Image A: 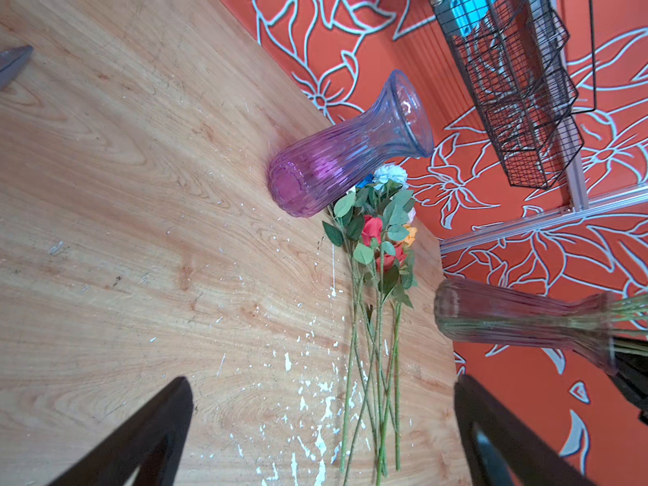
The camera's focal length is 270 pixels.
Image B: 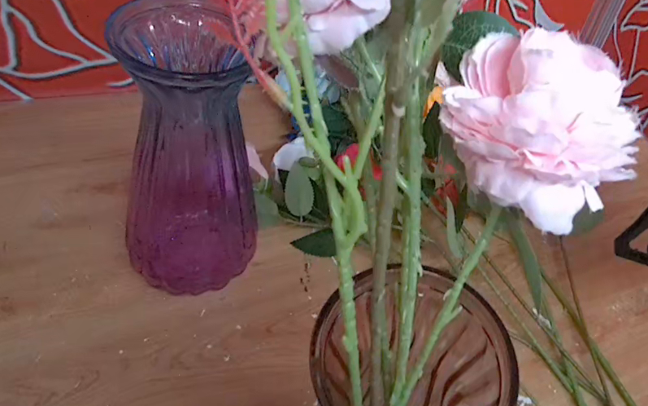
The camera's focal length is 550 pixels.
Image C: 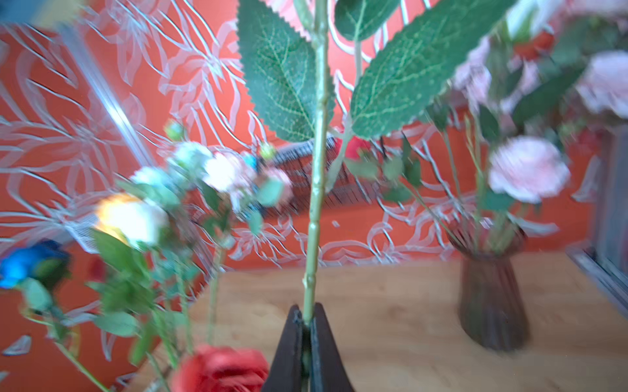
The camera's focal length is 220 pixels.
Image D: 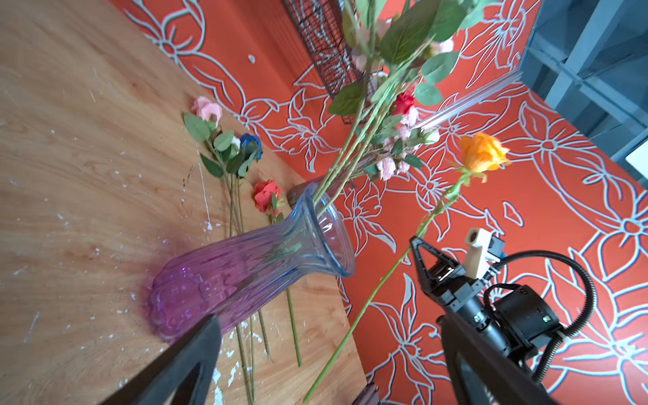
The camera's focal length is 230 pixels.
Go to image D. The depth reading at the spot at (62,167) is 23.8 centimeters.
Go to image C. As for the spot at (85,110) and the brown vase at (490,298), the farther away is the spot at (85,110).
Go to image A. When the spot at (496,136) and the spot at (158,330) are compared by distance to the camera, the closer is the spot at (158,330).
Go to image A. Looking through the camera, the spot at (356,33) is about 49.0 centimeters away.
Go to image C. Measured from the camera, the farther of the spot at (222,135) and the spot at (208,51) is the spot at (222,135).
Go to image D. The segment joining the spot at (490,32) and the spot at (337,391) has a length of 104.2 centimeters.
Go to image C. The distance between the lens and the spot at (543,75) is 26.2 centimeters.
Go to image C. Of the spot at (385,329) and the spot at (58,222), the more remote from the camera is the spot at (58,222).
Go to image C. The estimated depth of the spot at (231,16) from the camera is 52.2 centimeters.
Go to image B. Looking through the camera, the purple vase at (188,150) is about 42.3 centimeters away.
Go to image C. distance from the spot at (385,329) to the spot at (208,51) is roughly 77.8 centimeters
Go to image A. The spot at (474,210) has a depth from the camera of 87.0 centimeters.
